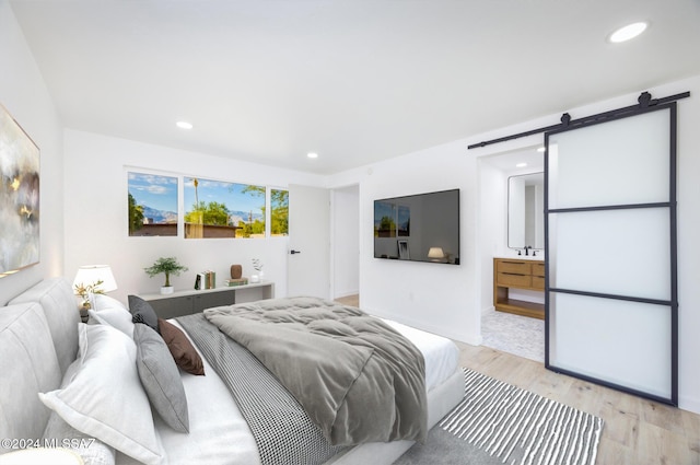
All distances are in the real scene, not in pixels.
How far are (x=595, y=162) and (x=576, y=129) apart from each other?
13.9 inches

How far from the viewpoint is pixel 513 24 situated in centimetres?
156

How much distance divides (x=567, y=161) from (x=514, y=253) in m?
2.64

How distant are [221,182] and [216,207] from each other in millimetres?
397

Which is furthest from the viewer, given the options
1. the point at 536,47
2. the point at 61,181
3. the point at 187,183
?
the point at 187,183

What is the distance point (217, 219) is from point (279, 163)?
1301 mm

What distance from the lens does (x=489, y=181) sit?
4609 millimetres

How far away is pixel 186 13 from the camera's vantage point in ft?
4.83

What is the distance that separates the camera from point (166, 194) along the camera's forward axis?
3.83m

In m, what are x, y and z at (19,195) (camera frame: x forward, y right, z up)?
(1.47, -1.72, 0.19)

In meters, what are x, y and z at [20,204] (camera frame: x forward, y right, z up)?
(1.48, -1.72, 0.15)

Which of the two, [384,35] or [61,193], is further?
[61,193]

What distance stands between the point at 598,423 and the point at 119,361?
2866 millimetres

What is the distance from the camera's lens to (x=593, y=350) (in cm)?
254

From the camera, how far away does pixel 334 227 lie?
563 cm

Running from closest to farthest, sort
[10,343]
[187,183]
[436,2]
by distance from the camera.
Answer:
[10,343] → [436,2] → [187,183]

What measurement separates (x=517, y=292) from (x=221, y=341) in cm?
489

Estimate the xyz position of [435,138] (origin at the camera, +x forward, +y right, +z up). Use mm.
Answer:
(3463, 1052, 1152)

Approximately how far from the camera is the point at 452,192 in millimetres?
3520

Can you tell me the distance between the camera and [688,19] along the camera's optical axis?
1.53 metres

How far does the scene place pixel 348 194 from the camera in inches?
234

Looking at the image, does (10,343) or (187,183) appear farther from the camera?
(187,183)

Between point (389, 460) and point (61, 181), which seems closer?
point (389, 460)
